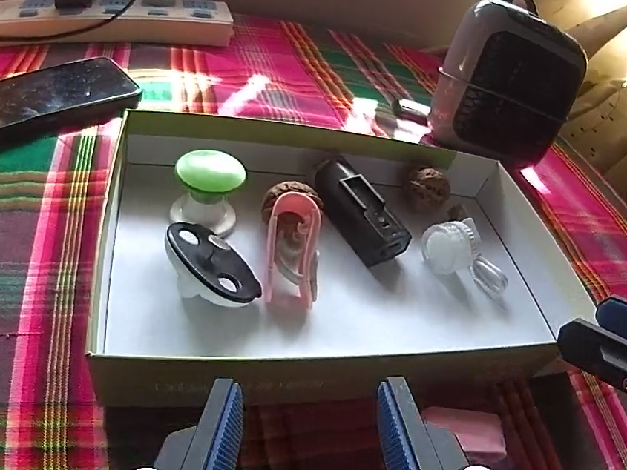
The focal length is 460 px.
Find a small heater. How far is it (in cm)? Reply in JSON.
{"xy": [512, 83], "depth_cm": 30.6}
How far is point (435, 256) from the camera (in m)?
0.24
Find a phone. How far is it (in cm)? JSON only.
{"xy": [22, 104], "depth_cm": 23.5}
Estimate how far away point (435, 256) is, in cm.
24.3
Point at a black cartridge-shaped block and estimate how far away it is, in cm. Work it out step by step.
Location: (363, 210)
Opposite edges: (321, 164), (394, 258)
Span in the image = sqrt((394 - 321)**2 + (258 - 164)**2) = 119 px
True span ~ 6.5 cm
Distance = focal length * true span / span in the image = 460 * 6.5 / 119 = 25.1 cm
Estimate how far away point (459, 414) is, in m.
0.17
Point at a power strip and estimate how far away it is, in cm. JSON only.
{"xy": [101, 10], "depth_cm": 33.8}
